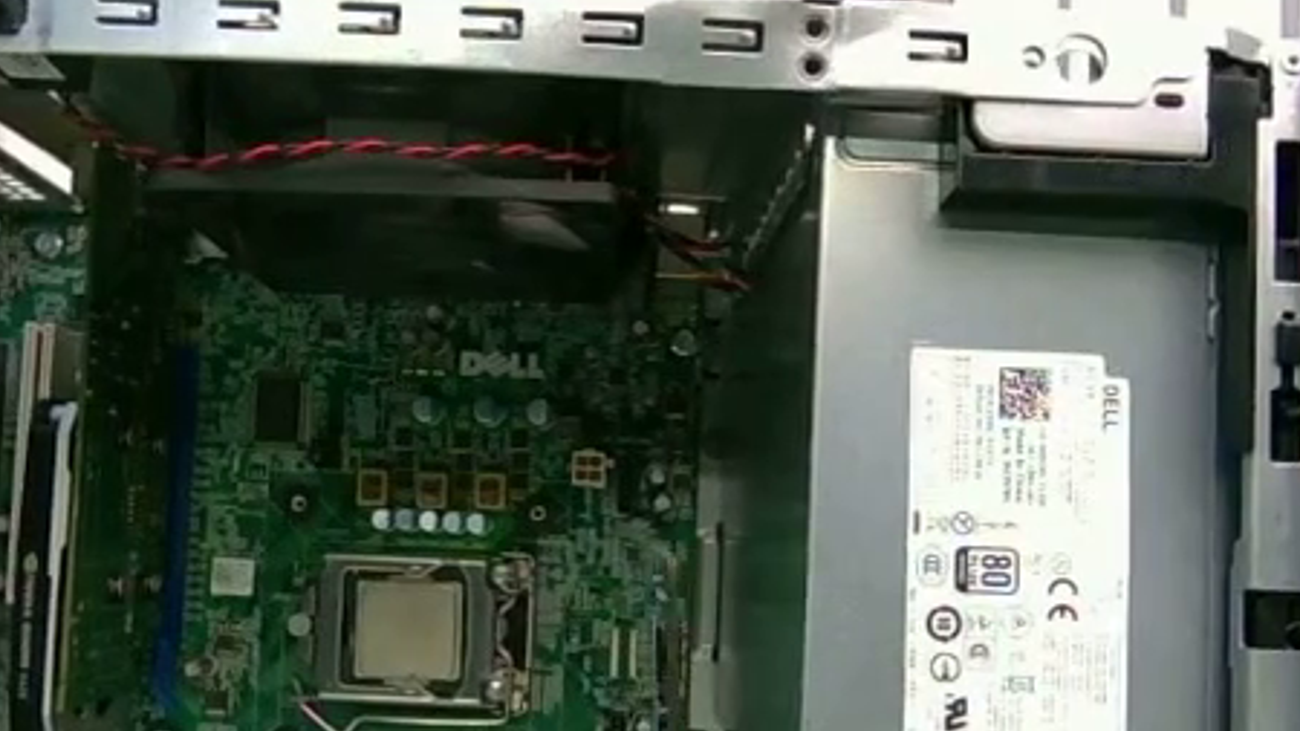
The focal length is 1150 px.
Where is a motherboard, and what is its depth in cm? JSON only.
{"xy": [299, 625], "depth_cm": 35.2}
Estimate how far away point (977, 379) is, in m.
0.220
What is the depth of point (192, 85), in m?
0.215
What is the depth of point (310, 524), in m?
0.357
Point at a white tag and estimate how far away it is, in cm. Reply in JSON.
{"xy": [1018, 437], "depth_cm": 21.9}
